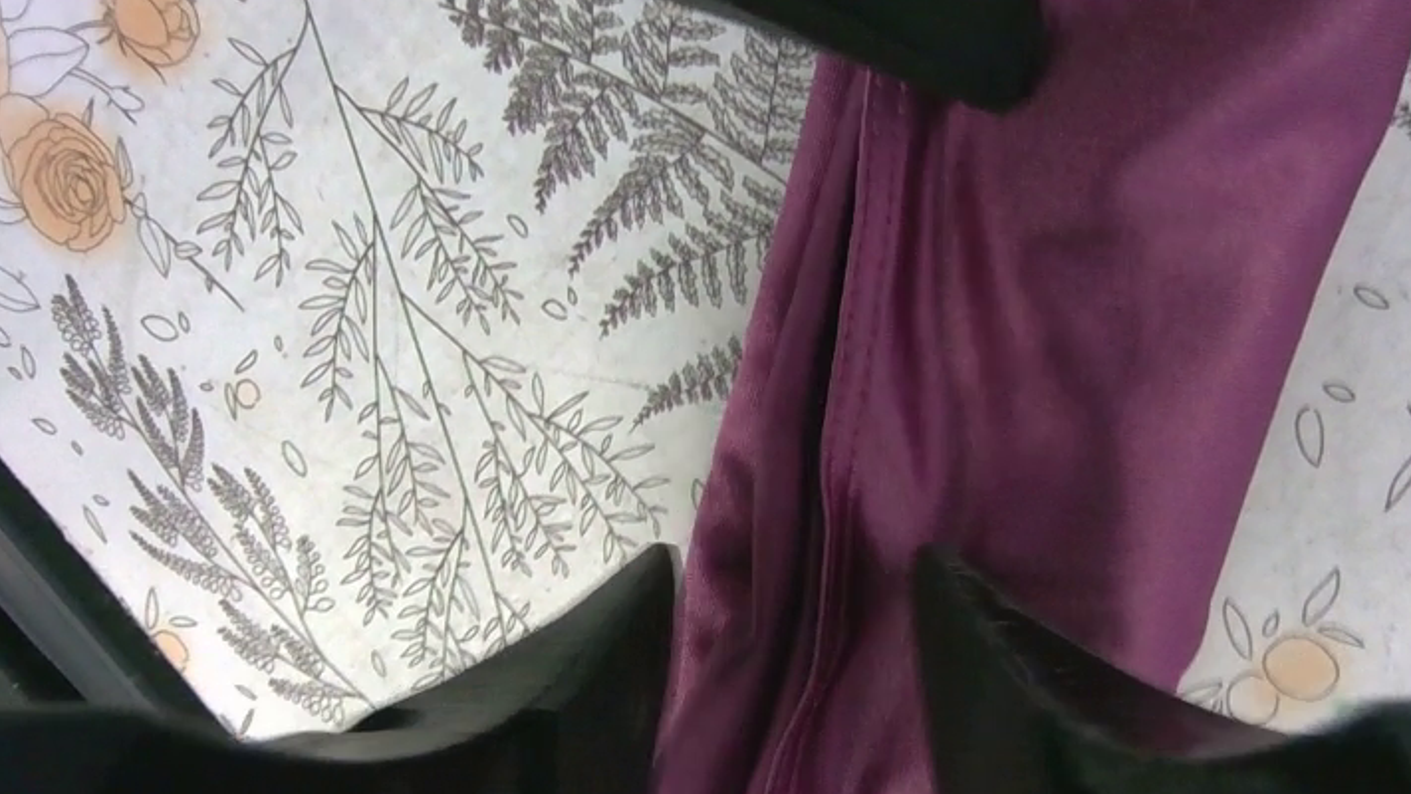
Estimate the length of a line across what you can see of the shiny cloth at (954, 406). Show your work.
Real size: about 8.8 cm
Edge pixels: (748, 332), (1239, 509)
Size in pixels = sqrt((1239 - 748)^2 + (509 - 332)^2) = 522 px
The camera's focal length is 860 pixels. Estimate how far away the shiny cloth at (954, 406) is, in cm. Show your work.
Depth = focal length * real size / size in pixels = 860 * 8.8 / 522 = 14.5 cm
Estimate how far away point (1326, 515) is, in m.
0.143
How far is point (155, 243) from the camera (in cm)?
17.5
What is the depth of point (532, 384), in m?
0.165
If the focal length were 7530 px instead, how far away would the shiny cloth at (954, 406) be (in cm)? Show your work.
Depth = focal length * real size / size in pixels = 7530 * 8.8 / 522 = 126.9 cm
